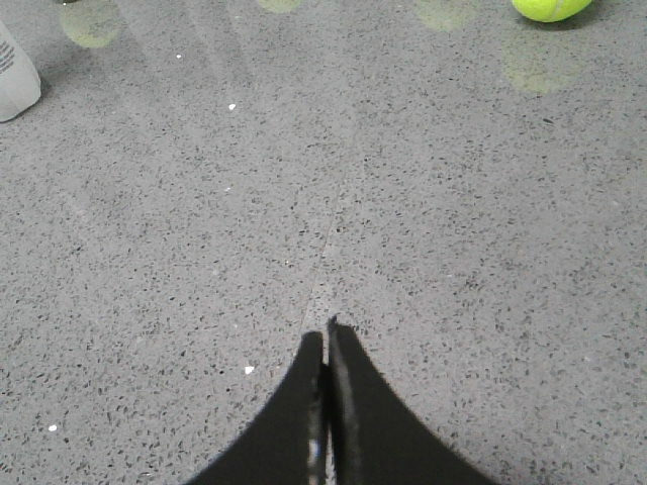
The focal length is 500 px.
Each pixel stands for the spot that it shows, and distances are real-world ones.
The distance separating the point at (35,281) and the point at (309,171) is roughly 18.8 cm.
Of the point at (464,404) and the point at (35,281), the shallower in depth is the point at (464,404).
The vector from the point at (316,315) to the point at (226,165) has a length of 14.4 cm.
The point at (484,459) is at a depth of 20.5 cm.
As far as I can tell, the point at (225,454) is 6.8 cm from the camera.
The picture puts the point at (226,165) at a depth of 35.4 cm.
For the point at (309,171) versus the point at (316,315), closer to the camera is the point at (316,315).
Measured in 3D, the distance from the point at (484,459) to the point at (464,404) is 2.3 cm.
